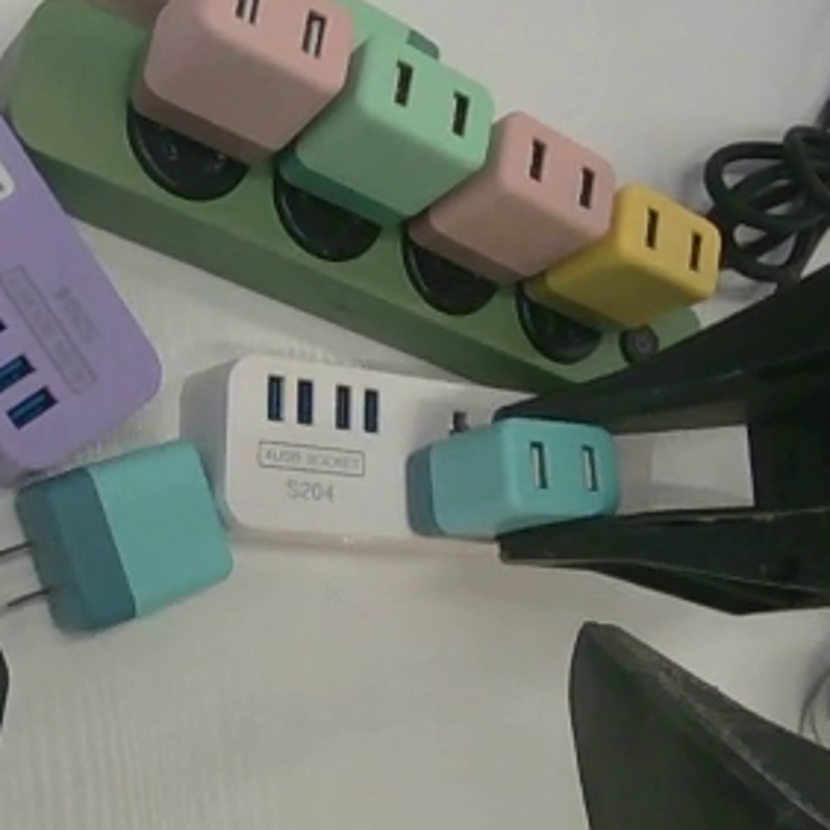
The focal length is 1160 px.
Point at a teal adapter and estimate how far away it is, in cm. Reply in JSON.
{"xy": [487, 484], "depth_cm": 30.6}
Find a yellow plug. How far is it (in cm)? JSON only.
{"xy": [648, 266], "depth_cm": 33.0}
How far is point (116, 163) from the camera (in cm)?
30.1
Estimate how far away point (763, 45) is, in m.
0.486
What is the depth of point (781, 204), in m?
0.446
